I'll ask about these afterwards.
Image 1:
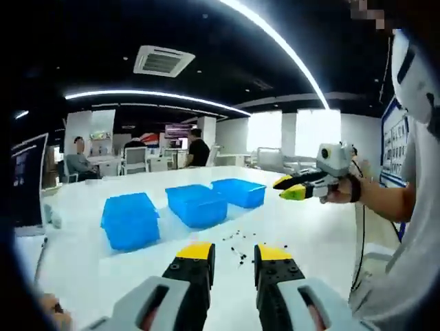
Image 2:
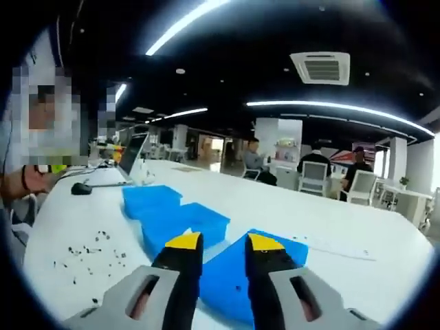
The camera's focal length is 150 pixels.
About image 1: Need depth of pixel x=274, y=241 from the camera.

Approx. 10.2 in.

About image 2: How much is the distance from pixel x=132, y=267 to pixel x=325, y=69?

Approx. 108.4 in.

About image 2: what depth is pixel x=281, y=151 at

Approx. 146.7 in.

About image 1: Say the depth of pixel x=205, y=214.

Approx. 12.3 in.

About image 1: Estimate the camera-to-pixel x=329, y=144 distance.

Approx. 9.7 in.

